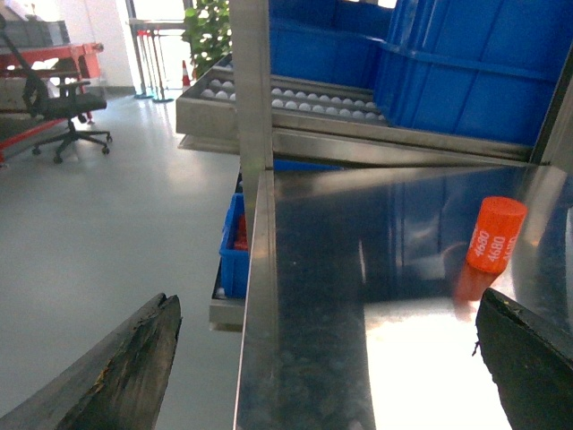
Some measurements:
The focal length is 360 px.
I'd like the real length of the object located at <494, 235>, please. Answer in mm. Leave out the unit. -> 95
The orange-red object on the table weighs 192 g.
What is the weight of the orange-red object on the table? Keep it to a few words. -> 192 g
How far from the camera would you say the object located at <494, 235> is? Answer in mm. Leave out the unit. -> 414
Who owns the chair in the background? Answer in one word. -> Unknown
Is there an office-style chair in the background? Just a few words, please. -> Yes, on the left.
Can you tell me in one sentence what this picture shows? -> Two black gripper fingers face a shiny dark table with an orange-red object on it, in an industrial-looking space with a grey floor, metal equipment and big blue containers.
